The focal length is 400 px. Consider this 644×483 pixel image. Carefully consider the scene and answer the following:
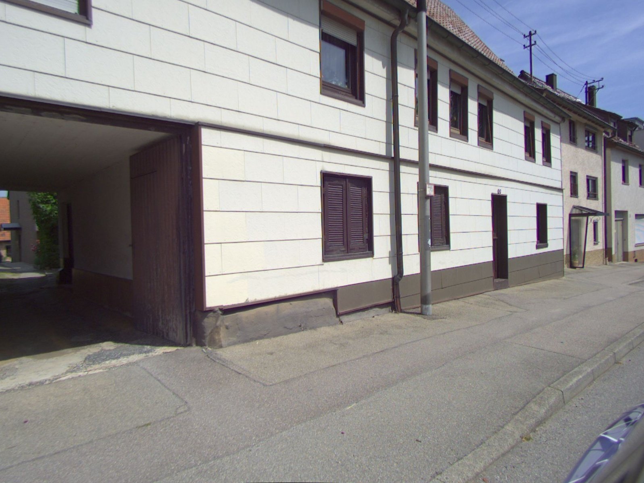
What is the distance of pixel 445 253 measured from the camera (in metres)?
8.21

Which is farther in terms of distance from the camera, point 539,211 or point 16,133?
point 539,211

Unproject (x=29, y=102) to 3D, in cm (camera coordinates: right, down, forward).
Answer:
(-254, -116, 327)

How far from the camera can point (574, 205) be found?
18592 millimetres

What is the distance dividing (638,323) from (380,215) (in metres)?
4.56

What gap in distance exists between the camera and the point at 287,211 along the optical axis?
5.22m

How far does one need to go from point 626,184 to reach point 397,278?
23.7m

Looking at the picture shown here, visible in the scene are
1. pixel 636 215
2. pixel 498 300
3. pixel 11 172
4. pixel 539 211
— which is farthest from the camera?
pixel 636 215

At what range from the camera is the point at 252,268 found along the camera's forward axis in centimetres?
482

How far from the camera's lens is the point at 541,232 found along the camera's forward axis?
42.9 ft

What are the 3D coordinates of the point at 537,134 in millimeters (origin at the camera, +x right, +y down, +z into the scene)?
(6358, -3067, 12358)

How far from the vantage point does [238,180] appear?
467 cm

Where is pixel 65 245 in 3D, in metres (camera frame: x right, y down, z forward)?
(-6.40, 0.10, 9.52)

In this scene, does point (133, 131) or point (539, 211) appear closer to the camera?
point (133, 131)

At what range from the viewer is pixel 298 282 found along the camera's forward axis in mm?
5351

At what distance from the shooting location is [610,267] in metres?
18.8

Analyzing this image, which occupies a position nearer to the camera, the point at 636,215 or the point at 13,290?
the point at 13,290

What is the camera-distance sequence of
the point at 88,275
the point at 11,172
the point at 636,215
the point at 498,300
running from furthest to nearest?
the point at 636,215, the point at 498,300, the point at 88,275, the point at 11,172

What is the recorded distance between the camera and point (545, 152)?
1291 cm

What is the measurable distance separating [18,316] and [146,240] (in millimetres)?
3113

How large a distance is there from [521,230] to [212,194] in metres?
9.45

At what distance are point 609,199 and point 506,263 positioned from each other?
15.8 meters

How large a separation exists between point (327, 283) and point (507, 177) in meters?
6.88
